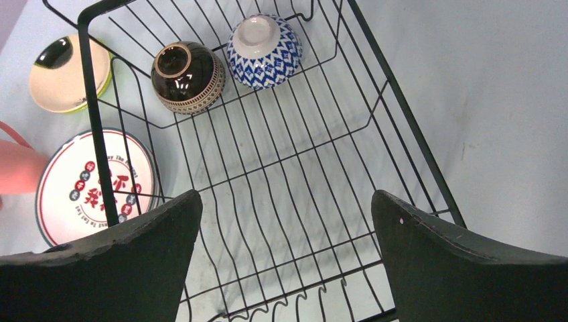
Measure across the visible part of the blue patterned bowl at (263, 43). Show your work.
Physical size ≈ 10.6 cm
Edges: (228, 51), (301, 51)
Apparent size = 301 - 228 = 73 px
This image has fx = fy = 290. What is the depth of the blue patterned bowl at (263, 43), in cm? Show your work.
Depth = focal length × physical size / apparent size = 290 × 10.6 / 73 = 42.1 cm
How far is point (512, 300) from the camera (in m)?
0.057
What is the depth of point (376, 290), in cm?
36.5
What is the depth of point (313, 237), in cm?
38.8
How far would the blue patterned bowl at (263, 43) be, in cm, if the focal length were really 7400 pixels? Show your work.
Depth = focal length × physical size / apparent size = 7400 × 10.6 / 73 = 1074.5 cm
